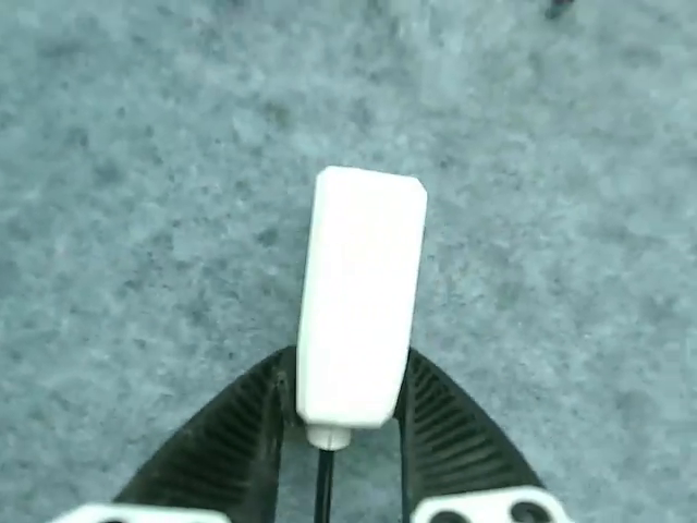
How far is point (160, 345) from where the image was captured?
0.12 m

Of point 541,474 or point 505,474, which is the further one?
point 541,474

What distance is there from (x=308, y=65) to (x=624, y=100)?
0.249ft

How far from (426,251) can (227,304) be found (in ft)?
0.17

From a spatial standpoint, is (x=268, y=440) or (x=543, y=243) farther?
(x=543, y=243)

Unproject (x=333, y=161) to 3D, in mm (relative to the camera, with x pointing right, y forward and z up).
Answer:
(-7, 119, 24)

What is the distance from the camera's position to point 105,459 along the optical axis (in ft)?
0.42

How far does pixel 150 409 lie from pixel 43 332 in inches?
1.29

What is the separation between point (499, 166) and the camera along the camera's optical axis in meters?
0.12

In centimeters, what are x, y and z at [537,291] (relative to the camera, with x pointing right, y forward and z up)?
(4.4, 12.4, -0.7)

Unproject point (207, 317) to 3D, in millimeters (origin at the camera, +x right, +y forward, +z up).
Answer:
(-39, 124, -14)

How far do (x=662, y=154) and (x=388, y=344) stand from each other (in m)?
0.08

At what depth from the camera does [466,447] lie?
3.57 inches

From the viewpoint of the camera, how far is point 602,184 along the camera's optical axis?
0.12m

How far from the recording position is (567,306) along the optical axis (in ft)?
0.41

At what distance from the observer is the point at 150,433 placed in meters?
0.13

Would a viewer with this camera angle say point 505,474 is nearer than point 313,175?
Yes

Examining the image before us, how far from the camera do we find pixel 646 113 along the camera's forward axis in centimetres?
11.9

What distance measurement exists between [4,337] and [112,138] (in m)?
0.06

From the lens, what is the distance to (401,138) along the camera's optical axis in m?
0.12

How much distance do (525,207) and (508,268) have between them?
0.02 metres
